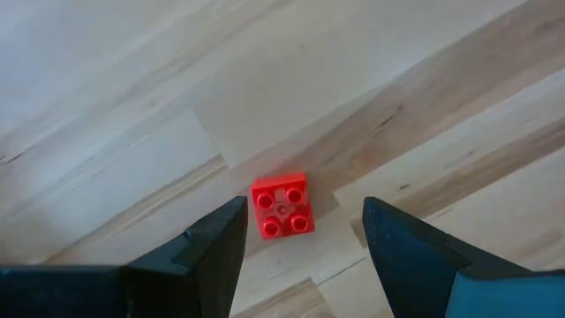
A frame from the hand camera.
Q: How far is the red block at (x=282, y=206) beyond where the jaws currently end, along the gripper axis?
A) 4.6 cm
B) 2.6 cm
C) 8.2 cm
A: A) 4.6 cm
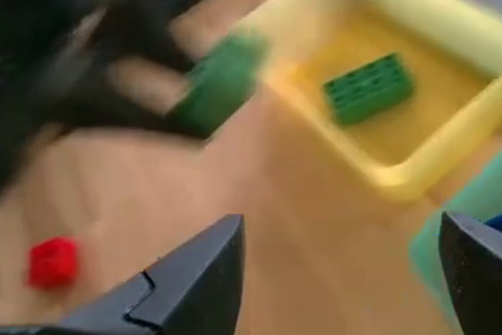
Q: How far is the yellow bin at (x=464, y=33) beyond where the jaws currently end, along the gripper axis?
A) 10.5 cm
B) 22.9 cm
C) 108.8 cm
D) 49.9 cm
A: B) 22.9 cm
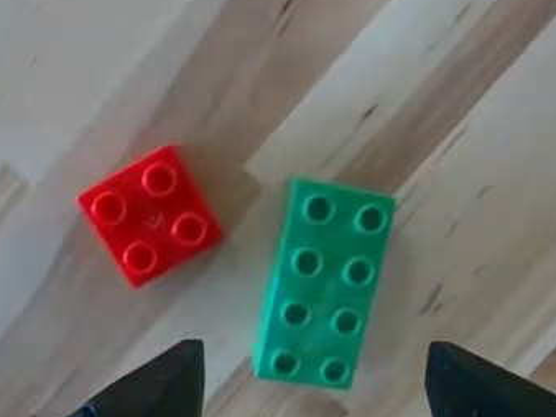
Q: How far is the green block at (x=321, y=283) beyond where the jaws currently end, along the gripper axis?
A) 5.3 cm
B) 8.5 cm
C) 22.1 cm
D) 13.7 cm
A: A) 5.3 cm
